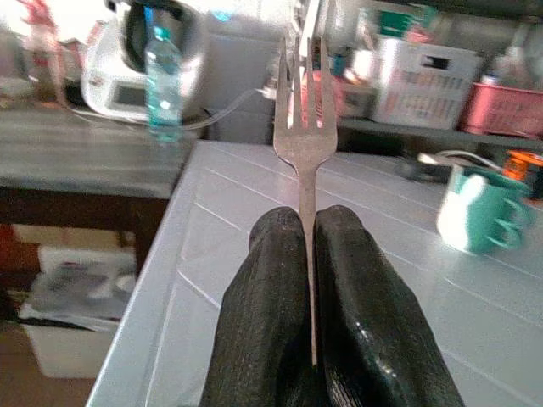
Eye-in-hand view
Point (72, 259) has a depth from the camera of 104 centimetres.
Of point (261, 264) and point (487, 292), the lower depth value goes to point (261, 264).
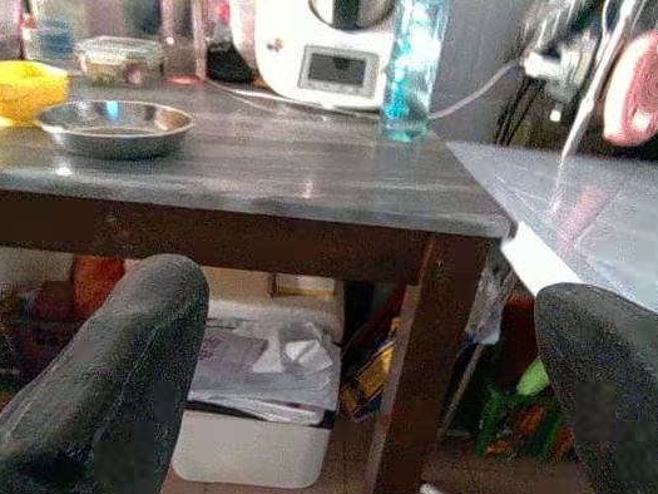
Point (451, 256) has a depth from the camera of 51 centimetres.
Of point (141, 98) and point (273, 215), the lower depth value goes to point (273, 215).
